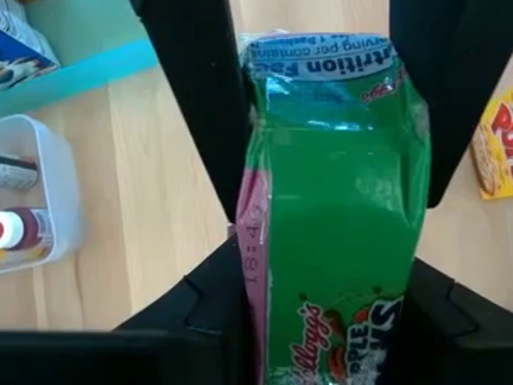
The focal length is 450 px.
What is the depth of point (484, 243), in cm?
38.6
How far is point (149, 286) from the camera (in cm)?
41.3
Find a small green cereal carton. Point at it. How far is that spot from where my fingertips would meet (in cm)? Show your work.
Where the fingertips would meet: pixel (302, 244), depth ≈ 11.0 cm
Small green cereal carton: pixel (333, 175), depth ≈ 6.3 cm
Forward = object depth − fingertip depth = 6.3 − 11.0 = -4.7 cm
Right of the fingertips ≈ 0.0 cm
Down from the fingertips ≈ -1.8 cm
Distance = √(forward² + right² + down²) = √((-4.7)² + 0.0² + (-1.8)²) = 5.0 cm
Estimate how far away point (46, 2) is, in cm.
45.6
